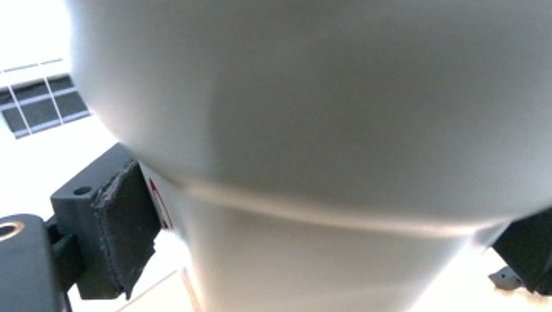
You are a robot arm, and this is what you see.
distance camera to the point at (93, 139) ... 0.44 m
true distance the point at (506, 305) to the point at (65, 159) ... 0.48 m
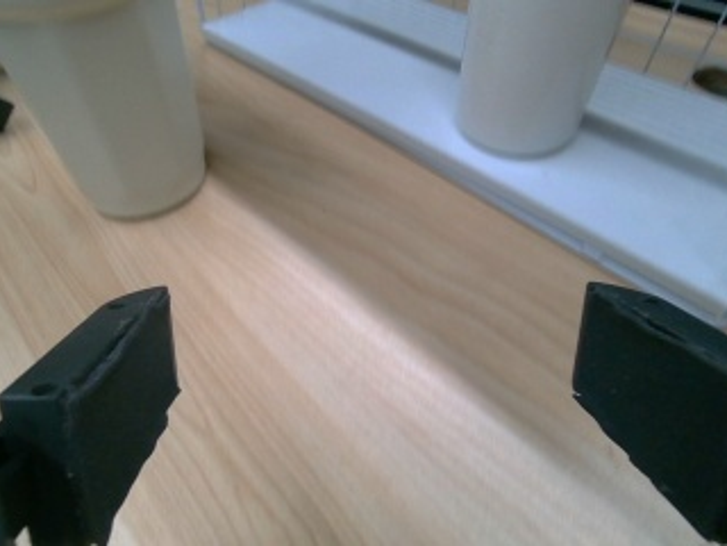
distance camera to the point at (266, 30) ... 0.37 m
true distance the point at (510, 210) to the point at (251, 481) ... 0.18 m
